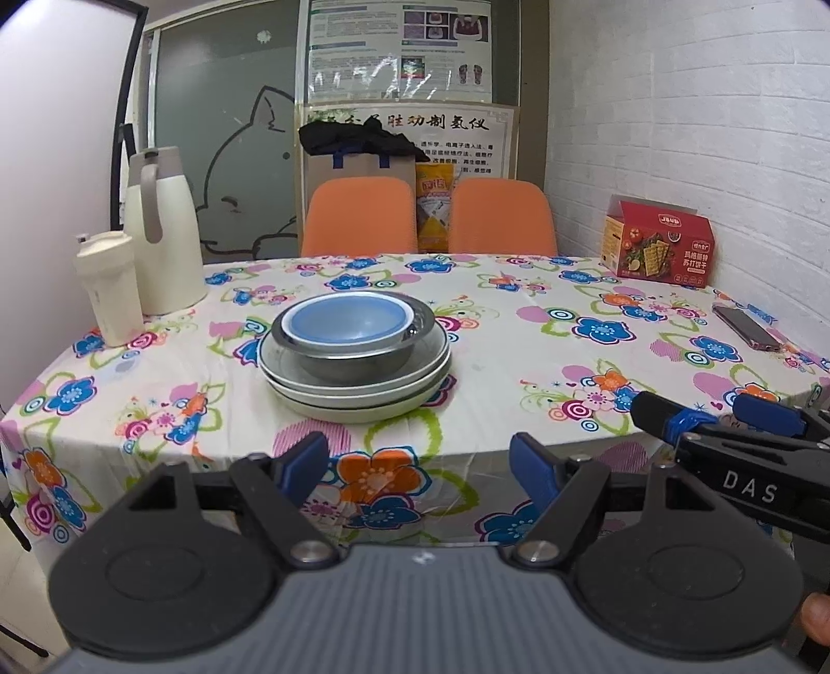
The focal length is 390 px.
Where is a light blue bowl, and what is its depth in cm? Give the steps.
Position in the image: (358, 319)
Opposite edges: (281, 326), (413, 317)
Span in the image = √((413 - 281)² + (326 - 317)²) = 132 px
Physical span ≈ 11.5 cm
Depth = focal length · physical span / span in the image = 390 · 11.5 / 132 = 34.0 cm
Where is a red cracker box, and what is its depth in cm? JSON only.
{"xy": [652, 239], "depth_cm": 66.1}
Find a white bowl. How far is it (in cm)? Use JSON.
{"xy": [278, 361], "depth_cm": 31.3}
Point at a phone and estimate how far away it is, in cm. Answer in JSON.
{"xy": [733, 317], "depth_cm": 51.2}
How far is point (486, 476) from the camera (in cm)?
28.5
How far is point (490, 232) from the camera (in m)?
1.213
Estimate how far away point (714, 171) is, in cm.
61.7
